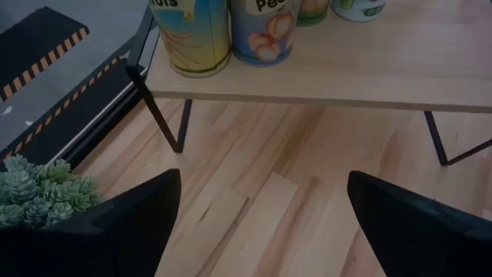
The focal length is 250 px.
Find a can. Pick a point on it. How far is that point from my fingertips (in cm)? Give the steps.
Where the fingertips would meet: pixel (270, 184), depth ≈ 11.0 cm
Can: pixel (192, 20), depth ≈ 19.7 cm
Ahead = object depth - fingertip depth = 19.7 - 11.0 = 8.7 cm
Right of the fingertips ≈ -5.4 cm
Down from the fingertips ≈ -11.5 cm
Total distance = sqrt(ahead^2 + right^2 + down^2) = sqrt(8.7^2 + (-5.4)^2 + (-11.5)^2) = 15.4 cm
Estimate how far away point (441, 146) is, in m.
0.38
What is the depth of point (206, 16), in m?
0.20
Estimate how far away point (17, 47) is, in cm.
161.8
